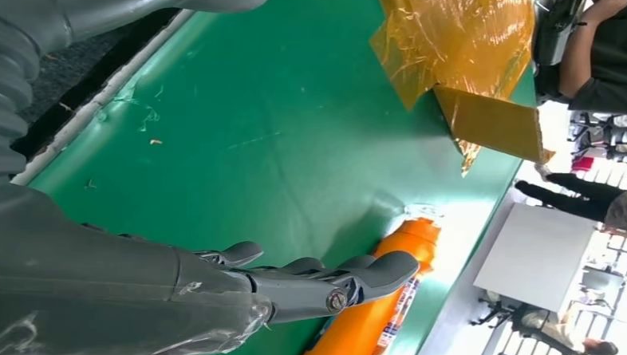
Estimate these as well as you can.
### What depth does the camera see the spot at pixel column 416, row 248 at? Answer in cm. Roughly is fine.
Its depth is about 45 centimeters.

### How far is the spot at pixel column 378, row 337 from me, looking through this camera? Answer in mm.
I'd estimate 420 millimeters.

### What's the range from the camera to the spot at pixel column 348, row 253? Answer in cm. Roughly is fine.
The depth is 42 centimeters.

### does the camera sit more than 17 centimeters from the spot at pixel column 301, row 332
yes

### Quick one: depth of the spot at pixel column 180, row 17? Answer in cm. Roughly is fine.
Close to 21 centimeters.

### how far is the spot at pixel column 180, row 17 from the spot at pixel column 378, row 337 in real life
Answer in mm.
I'd say 385 millimeters.

